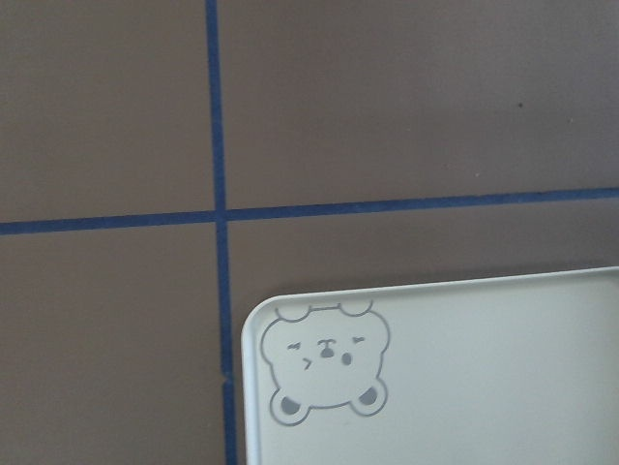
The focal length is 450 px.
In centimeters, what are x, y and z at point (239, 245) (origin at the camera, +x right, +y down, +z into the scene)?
(-6.1, 0.9, 38.7)

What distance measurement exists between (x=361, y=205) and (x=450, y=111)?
0.404ft

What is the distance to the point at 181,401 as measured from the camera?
0.37 meters

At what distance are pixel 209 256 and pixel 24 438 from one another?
0.20 m

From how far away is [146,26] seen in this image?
388mm

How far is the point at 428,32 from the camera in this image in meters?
0.42

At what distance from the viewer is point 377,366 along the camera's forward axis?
39.4 centimetres

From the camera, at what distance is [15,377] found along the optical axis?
0.36m

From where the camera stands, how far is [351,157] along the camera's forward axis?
0.40m

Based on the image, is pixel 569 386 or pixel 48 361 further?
pixel 569 386

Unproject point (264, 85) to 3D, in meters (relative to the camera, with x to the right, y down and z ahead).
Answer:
(-0.040, -0.132, 0.398)

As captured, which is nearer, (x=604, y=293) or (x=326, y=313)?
(x=326, y=313)

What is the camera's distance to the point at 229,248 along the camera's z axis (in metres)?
0.39

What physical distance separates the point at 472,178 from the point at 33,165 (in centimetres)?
38.2

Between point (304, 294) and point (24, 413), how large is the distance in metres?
0.24

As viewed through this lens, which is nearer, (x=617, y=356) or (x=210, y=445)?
(x=210, y=445)

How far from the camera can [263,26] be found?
0.40 m

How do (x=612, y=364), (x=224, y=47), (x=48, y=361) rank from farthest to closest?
(x=612, y=364), (x=224, y=47), (x=48, y=361)

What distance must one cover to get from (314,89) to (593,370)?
36.7 cm

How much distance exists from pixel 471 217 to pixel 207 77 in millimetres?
268

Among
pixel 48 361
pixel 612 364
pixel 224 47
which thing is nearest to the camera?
pixel 48 361

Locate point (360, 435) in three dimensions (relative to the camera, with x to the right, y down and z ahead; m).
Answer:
(0.043, 0.173, 0.388)

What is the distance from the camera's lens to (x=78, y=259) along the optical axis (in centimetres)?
37.0
